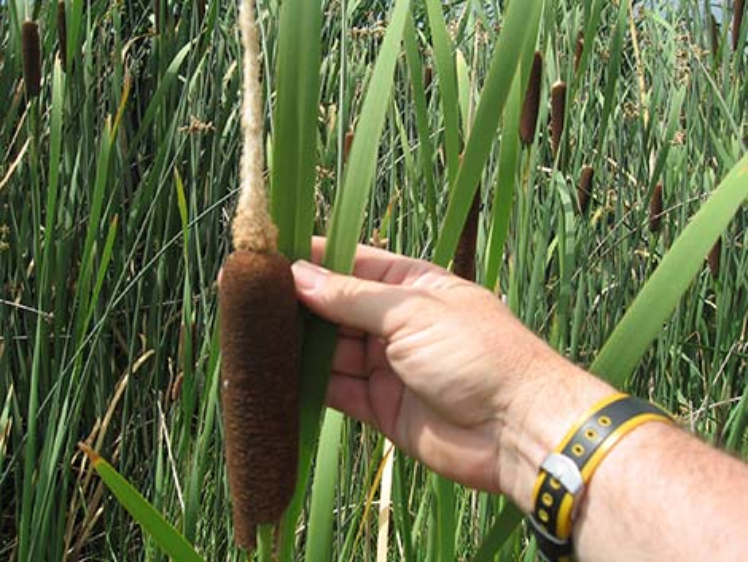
Along the viewing direction, how far away is point [231, 341]?
=> about 605 mm
How much distance lies between the brown cattail spike at [258, 386] and the yellow and black bracelet at [581, 468], point to point?
=> about 174 mm
Length of the straight line joining point [293, 212] and point [618, 449]?
=> about 195 mm
the depth at the yellow and black bracelet at [581, 468]?
=> about 684 mm
what depth is the brown cattail spike at [258, 386] at
=> about 605 mm
